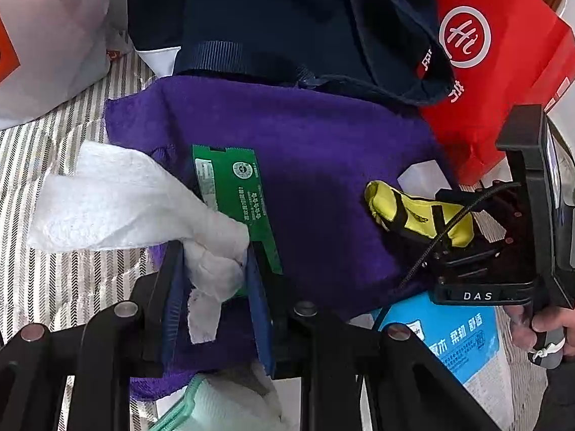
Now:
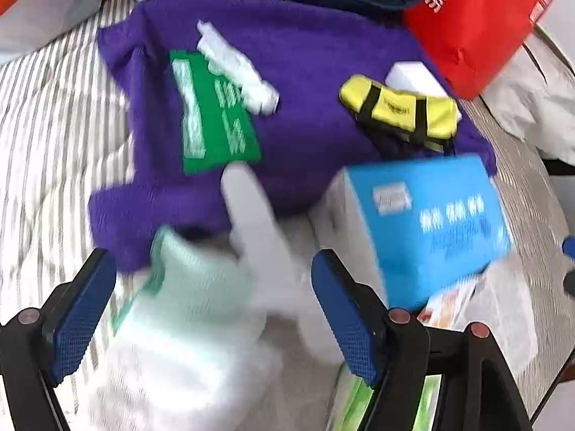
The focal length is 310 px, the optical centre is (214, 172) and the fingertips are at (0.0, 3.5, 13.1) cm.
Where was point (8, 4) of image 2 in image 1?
[7, 71]
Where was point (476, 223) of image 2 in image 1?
[473, 338]
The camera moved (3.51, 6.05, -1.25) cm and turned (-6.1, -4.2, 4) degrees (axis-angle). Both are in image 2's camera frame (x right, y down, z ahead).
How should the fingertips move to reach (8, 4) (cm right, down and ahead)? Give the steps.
Match in image 1: (7, 71)
Lens distortion: too large to triangulate
Depth by eye ~ 18.7 cm
Right of the camera ~ -17.0 cm
Down from the camera ~ -13.9 cm
From the fingertips = (right, down, depth) - fingertips = (-17.0, -13.9, 18.7) - (0.0, 3.5, 13.1) = (-17.0, -17.4, 5.6) cm
Between the fingers? no
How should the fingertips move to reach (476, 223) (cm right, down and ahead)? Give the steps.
Match in image 1: (473, 338)
Lens distortion: too large to triangulate
Depth by eye ~ 15.1 cm
Right of the camera ~ 17.7 cm
Down from the camera ~ 3.5 cm
From the fingertips = (right, down, depth) - fingertips = (17.7, 3.5, 15.1) - (0.0, 3.5, 13.1) = (17.7, 0.0, 2.0) cm
Between the fingers? no
